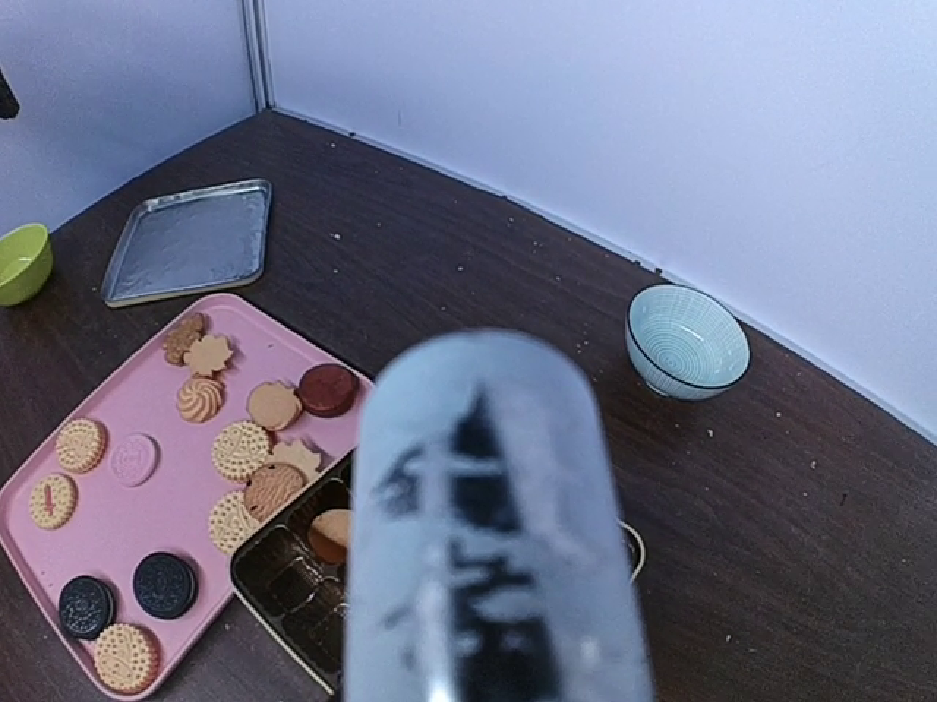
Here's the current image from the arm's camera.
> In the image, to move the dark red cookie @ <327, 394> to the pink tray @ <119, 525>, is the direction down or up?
down
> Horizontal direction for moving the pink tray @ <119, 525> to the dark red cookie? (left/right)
right
